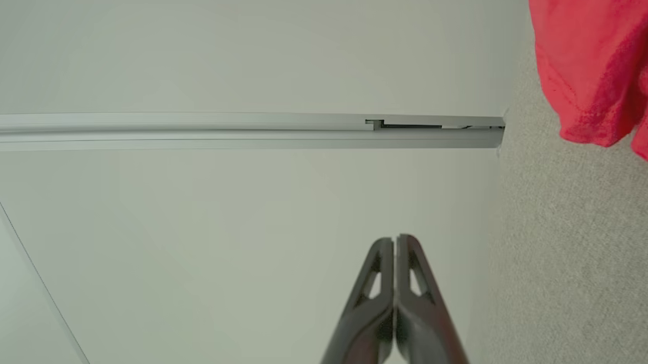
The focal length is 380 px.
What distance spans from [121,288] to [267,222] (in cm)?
33.9

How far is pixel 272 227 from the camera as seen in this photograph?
692mm

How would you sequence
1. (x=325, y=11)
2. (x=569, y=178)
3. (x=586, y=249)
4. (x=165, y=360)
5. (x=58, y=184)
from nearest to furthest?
(x=586, y=249), (x=569, y=178), (x=325, y=11), (x=58, y=184), (x=165, y=360)

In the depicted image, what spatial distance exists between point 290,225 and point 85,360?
0.587 metres

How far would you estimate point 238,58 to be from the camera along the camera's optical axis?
59.6 centimetres

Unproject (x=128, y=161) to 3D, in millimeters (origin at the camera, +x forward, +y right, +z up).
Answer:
(674, -310, 30)

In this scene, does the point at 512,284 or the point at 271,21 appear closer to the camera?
the point at 512,284

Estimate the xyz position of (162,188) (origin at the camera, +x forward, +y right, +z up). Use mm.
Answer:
(693, -266, -14)

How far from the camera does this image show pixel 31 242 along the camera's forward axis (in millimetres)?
774

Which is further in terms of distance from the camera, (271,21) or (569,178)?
(271,21)

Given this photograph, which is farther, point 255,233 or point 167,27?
point 255,233

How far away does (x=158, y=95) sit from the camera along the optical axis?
63.2cm

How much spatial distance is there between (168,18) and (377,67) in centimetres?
29.9

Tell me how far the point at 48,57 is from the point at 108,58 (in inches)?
3.53

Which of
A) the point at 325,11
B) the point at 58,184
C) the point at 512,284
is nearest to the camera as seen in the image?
the point at 512,284

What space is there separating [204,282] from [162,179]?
0.691 ft

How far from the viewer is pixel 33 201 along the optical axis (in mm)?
736

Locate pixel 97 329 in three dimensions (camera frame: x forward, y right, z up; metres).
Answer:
(0.842, -0.463, -0.307)

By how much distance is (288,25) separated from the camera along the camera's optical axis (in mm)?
570

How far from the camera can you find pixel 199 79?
0.613 m

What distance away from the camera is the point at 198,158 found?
661 mm

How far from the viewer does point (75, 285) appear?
2.651 ft

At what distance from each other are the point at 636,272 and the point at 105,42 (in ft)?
2.272
